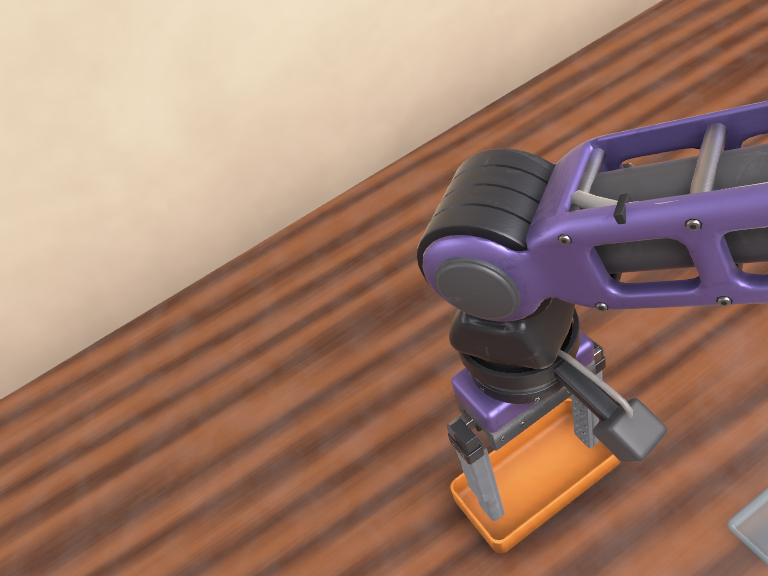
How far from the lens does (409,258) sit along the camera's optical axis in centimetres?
97.4

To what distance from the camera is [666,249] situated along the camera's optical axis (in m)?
0.280

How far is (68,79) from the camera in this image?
121.7cm

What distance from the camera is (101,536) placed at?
80.1cm

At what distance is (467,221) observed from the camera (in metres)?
0.312

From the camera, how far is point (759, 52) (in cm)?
108.7

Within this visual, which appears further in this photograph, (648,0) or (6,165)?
(648,0)

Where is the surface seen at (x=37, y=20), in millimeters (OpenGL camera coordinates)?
(-558, 431, -1142)

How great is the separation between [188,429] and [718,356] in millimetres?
618

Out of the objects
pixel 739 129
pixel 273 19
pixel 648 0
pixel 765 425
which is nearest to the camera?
pixel 739 129

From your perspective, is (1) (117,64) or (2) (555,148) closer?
(2) (555,148)

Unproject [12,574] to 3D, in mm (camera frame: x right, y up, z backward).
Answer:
(-416, -321, -796)

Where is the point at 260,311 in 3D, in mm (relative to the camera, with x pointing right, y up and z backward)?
(-170, -32, -974)

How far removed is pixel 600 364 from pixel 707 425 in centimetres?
33.5

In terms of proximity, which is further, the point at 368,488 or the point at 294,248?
the point at 294,248

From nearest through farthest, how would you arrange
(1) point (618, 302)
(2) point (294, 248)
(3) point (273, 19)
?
(1) point (618, 302), (2) point (294, 248), (3) point (273, 19)

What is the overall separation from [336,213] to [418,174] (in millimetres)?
140

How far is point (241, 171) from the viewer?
150.1 centimetres

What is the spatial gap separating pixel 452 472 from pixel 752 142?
62.0cm

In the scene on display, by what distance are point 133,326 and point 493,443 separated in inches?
28.59

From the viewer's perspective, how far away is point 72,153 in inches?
50.82

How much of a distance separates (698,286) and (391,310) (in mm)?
653

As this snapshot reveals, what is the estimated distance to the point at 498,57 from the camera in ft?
5.594
